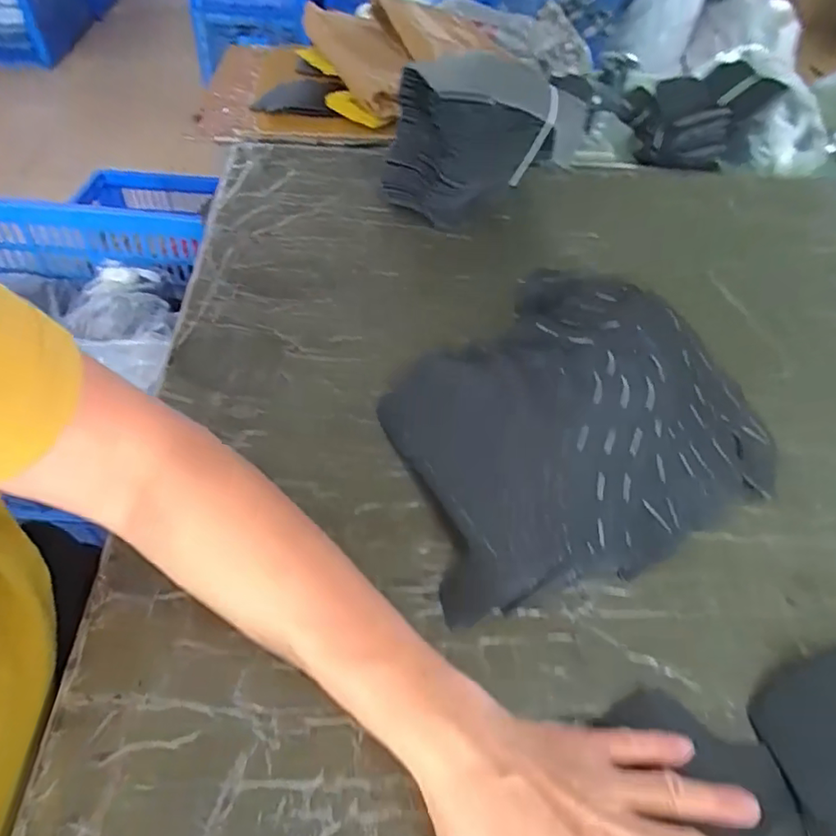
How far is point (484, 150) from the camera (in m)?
0.555
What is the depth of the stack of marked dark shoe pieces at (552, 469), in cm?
43.2
